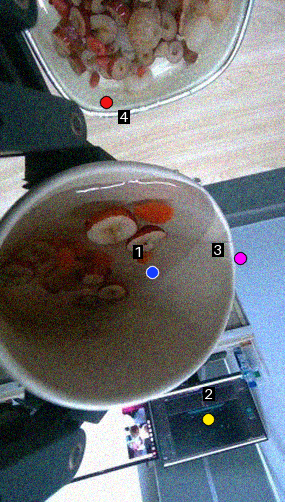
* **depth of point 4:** 204 millimetres
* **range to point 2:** 1505 millimetres
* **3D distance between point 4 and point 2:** 1769 millimetres
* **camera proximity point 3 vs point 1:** Point 1
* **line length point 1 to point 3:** 1549 millimetres
